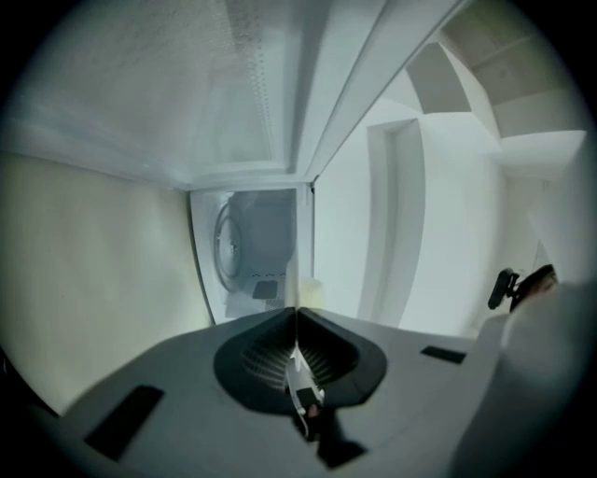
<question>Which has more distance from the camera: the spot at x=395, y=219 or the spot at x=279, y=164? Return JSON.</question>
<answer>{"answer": "spot at x=395, y=219"}</answer>
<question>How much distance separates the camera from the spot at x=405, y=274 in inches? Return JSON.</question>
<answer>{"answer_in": 20.4}</answer>
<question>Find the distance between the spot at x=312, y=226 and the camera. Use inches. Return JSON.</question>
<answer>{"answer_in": 10.1}</answer>
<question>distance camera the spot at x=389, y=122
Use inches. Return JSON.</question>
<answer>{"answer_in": 16.8}</answer>
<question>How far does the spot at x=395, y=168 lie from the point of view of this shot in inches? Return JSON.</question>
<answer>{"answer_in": 21.1}</answer>
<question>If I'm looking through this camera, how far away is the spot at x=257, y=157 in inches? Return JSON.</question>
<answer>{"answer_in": 5.8}</answer>
